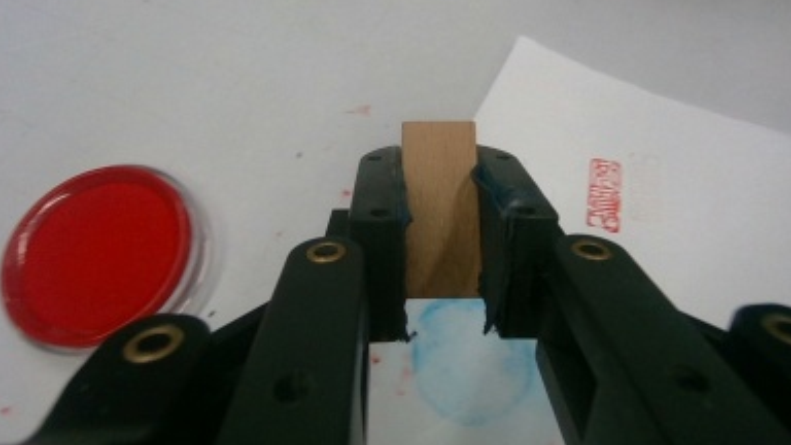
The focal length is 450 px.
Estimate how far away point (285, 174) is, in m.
0.201
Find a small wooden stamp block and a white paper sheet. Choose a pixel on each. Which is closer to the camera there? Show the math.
Small wooden stamp block: at (439, 209), depth ≈ 10.2 cm
White paper sheet: at (699, 215), depth ≈ 18.5 cm
Compare the depths: 10.2 < 18.5
Closer to the camera: small wooden stamp block
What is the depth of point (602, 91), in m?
0.207
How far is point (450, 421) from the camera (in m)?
0.160
